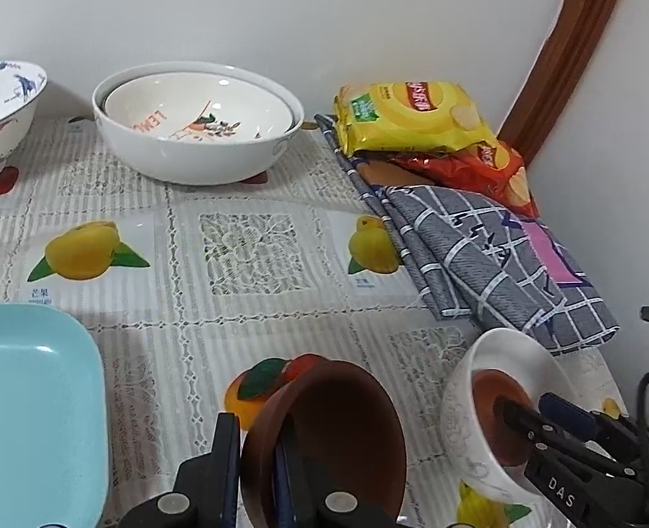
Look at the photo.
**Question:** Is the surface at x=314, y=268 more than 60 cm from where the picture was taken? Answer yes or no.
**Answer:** no

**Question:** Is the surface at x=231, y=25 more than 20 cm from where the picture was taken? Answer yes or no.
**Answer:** yes

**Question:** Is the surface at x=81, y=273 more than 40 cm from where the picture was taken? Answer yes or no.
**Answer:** no

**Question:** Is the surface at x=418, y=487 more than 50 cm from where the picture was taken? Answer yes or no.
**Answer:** no

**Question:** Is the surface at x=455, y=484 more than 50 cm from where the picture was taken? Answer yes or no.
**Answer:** no

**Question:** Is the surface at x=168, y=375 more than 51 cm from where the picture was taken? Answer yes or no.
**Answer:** no

